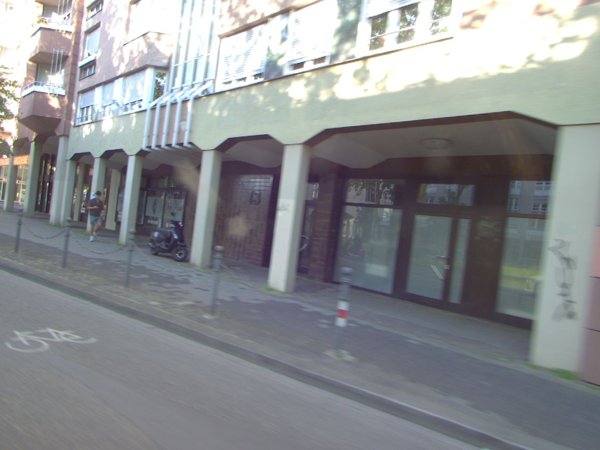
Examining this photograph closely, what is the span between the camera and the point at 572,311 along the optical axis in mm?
5071

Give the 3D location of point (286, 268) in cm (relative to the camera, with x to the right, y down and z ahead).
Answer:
(-30, 91, 832)

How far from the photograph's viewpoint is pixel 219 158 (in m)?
10.5

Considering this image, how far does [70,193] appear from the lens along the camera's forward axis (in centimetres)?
1781

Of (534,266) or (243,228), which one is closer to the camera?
(534,266)

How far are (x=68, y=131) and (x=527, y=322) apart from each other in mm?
19516

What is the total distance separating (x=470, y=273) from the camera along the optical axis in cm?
852

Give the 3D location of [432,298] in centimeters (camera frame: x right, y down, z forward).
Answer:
(303, 163, 896)

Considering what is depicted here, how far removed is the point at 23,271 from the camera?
23.6ft

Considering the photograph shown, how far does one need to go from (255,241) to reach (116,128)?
23.6 feet

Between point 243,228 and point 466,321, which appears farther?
point 243,228

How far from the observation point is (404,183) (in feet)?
35.2

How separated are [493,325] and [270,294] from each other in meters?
4.49

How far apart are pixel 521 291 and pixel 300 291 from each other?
451cm

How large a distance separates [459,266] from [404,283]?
1.32m

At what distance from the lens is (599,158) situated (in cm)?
507

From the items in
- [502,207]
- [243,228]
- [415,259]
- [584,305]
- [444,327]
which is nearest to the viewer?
[584,305]

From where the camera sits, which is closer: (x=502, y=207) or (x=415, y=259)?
(x=502, y=207)

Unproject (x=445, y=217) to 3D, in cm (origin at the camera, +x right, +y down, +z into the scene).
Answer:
(331, -15, 899)

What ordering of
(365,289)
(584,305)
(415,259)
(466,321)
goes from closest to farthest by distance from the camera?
(584,305)
(466,321)
(415,259)
(365,289)

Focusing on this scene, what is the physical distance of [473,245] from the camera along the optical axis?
27.9ft

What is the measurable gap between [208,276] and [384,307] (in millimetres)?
4190

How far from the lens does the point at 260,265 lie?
40.3 ft
